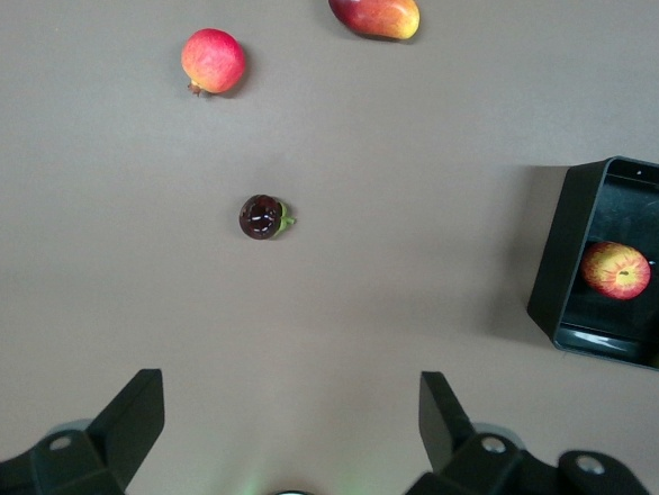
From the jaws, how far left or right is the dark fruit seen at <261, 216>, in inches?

Best guess: 3 in to the left.

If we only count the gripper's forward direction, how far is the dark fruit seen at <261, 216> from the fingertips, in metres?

Around 0.42 m forward.

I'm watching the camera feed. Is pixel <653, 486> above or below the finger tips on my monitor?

In the shot, pixel <653, 486> is below the finger tips.

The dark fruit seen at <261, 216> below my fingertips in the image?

No.

